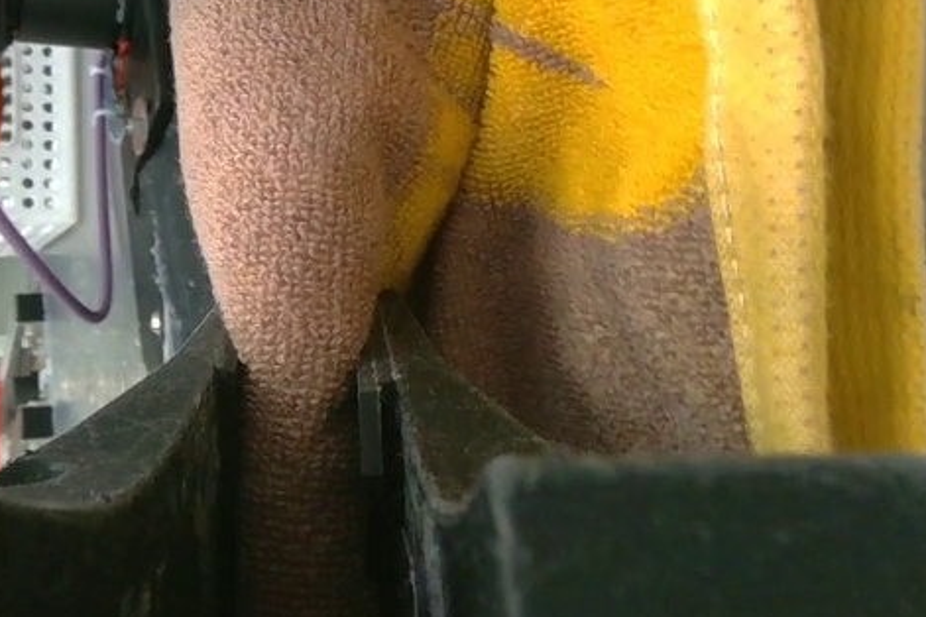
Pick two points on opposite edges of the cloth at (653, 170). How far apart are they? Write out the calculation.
Actual span ≈ 8.5 cm
Edges: (193, 214), (919, 146)
Apparent span = √((919 − 193)² + (214 − 146)²) = 729 px
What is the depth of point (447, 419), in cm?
8.5
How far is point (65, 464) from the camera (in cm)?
7.2
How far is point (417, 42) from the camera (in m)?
0.127
